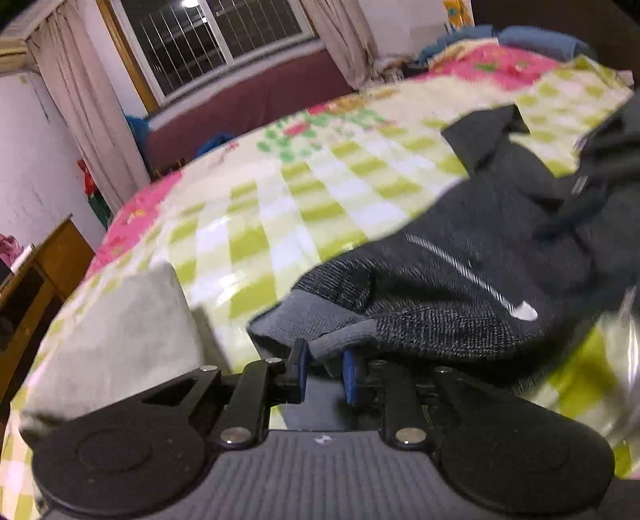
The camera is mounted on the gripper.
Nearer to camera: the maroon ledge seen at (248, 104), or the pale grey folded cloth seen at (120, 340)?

pale grey folded cloth

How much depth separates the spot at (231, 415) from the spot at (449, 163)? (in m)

0.332

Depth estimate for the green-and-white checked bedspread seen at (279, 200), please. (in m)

0.463

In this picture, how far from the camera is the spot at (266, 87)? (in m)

1.773

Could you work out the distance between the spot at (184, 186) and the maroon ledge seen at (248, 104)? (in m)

1.310

